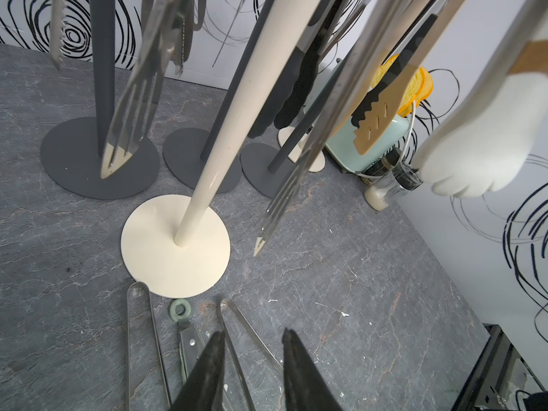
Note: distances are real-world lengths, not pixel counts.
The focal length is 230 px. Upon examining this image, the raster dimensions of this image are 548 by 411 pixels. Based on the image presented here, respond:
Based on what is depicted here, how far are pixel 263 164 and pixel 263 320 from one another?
0.913 ft

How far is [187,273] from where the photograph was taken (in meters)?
0.280

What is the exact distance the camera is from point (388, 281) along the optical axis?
0.492 m

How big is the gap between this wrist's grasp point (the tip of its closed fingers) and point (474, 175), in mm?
140

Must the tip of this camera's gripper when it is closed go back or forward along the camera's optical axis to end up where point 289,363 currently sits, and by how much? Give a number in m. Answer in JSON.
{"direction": "back", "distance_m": 0.019}

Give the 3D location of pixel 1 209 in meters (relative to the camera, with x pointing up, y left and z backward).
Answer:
(-0.003, 0.285, -0.213)

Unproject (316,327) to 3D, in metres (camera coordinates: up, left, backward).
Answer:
(-0.169, -0.061, -0.344)

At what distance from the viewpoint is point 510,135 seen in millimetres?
122

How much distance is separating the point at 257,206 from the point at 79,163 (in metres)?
0.262

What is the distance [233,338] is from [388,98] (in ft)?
1.081

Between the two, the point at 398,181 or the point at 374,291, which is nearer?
the point at 374,291

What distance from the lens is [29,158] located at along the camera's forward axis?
25.0 centimetres

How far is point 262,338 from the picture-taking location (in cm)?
29.2

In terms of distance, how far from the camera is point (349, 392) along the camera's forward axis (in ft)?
1.047

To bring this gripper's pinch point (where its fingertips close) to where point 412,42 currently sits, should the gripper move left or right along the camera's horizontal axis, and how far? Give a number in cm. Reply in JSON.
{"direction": "right", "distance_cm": 16.3}

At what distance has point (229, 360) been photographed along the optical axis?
0.258 m

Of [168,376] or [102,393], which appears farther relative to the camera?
[168,376]

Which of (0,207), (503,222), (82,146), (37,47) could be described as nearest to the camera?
(0,207)

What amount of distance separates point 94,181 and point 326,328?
377 millimetres

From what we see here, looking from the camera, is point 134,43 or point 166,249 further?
point 134,43

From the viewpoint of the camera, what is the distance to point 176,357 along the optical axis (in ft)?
0.760

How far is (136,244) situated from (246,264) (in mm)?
149

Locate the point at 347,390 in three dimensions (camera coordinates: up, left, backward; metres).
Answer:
(-0.234, -0.097, -0.318)

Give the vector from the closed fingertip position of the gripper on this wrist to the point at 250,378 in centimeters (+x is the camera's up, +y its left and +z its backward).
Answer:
(-13.6, 1.9, -16.7)

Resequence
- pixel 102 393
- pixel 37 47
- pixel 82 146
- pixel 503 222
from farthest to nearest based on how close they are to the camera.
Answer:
1. pixel 503 222
2. pixel 37 47
3. pixel 82 146
4. pixel 102 393

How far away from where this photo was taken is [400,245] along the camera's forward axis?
1.941 feet

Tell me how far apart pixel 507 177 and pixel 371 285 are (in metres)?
0.363
